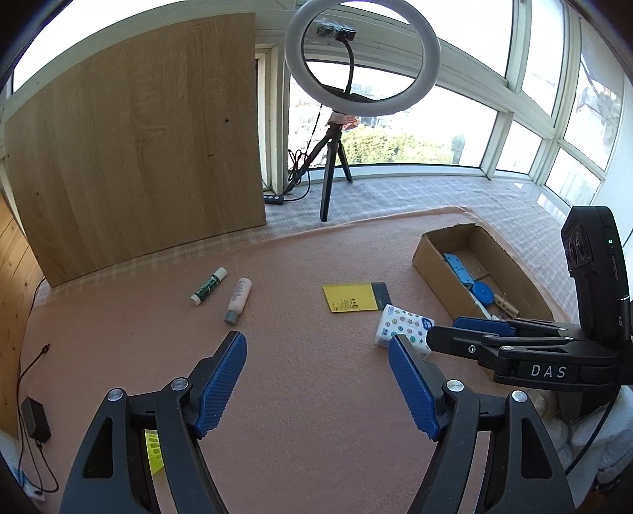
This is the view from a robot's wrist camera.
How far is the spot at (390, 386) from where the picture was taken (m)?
0.266 m
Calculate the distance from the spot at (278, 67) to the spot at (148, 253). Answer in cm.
42.7 cm
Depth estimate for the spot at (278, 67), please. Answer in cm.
32.8 cm
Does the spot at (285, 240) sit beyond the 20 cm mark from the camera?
Yes
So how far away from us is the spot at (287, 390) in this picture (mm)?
258 mm
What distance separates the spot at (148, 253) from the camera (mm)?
387 mm
